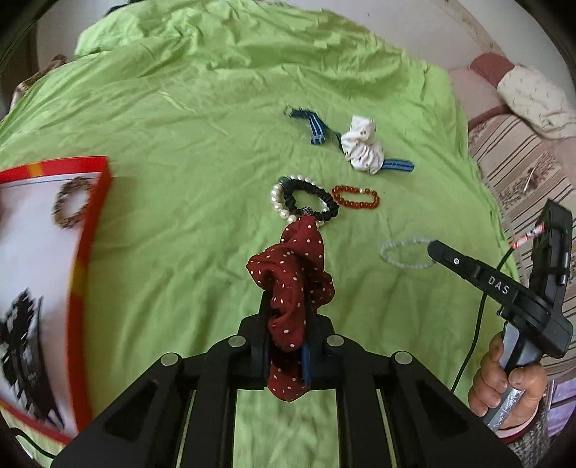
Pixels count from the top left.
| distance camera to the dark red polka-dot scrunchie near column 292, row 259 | 103 millimeters |
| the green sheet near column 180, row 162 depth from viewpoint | 209 millimeters |
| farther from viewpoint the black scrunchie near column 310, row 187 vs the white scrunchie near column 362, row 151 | the white scrunchie |
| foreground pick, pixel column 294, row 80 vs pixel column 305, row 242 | pixel column 305, row 242 |
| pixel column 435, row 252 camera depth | 186 millimeters |
